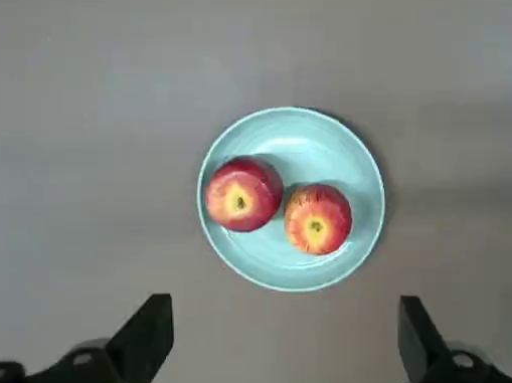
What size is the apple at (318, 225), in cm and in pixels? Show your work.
Physical size: about 6.8 cm
Edges: (318, 184), (318, 254)
Size in pixels = 254 - 184 = 70 px
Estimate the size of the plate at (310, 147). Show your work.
Physical size: about 20.3 cm
Edges: (197, 199), (384, 199)
Size in pixels = 384 - 197 = 187 px
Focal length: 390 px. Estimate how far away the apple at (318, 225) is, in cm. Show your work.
Depth = focal length * physical size / size in pixels = 390 * 6.8 / 70 = 37.9 cm
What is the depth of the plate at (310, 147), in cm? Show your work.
Depth = focal length * physical size / size in pixels = 390 * 20.3 / 187 = 42.3 cm
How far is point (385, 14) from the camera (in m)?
0.391
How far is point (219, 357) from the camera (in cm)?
48.6
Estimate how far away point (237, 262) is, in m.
0.440
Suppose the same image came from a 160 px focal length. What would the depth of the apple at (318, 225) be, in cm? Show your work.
Depth = focal length * physical size / size in pixels = 160 * 6.8 / 70 = 15.5 cm
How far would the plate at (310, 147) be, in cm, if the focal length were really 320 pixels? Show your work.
Depth = focal length * physical size / size in pixels = 320 * 20.3 / 187 = 34.7 cm
